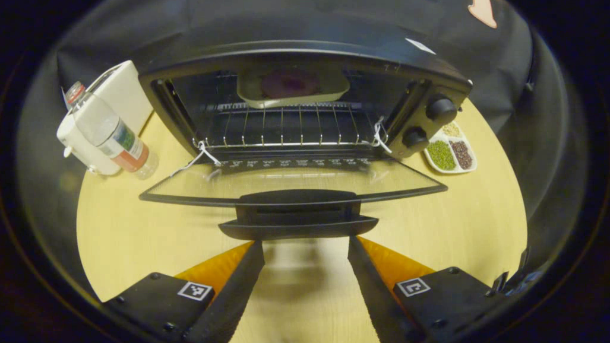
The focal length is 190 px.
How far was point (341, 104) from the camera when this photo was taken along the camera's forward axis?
307 millimetres

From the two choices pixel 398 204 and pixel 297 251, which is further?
pixel 398 204

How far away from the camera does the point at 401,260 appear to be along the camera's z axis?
103 mm

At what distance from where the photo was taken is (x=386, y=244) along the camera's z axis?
24.2cm

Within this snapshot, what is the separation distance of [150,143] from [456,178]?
25.42 inches

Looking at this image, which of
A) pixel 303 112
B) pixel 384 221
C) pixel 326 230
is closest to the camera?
pixel 326 230

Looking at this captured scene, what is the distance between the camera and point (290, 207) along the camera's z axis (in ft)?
0.415

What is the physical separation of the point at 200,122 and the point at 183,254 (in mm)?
226

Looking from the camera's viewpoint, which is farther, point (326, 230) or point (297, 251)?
point (297, 251)

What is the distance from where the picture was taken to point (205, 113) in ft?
0.783

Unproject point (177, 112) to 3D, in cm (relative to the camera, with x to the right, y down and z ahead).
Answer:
(-14.9, -7.5, 17.4)

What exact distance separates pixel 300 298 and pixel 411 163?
1.012ft

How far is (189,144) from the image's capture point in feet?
0.748

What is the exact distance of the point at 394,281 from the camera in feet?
0.260

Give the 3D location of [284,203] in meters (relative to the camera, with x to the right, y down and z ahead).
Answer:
(-0.014, 0.025, 0.126)

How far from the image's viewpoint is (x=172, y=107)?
6.44 inches

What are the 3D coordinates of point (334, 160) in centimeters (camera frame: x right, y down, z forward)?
(4.5, -1.9, 28.8)

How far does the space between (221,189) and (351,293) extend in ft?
0.841

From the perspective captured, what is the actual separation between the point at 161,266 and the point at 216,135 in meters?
0.267

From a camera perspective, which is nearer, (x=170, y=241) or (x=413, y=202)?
(x=170, y=241)

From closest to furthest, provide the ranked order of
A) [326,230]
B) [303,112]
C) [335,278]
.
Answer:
[326,230] < [335,278] < [303,112]

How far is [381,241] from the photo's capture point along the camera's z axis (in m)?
0.244
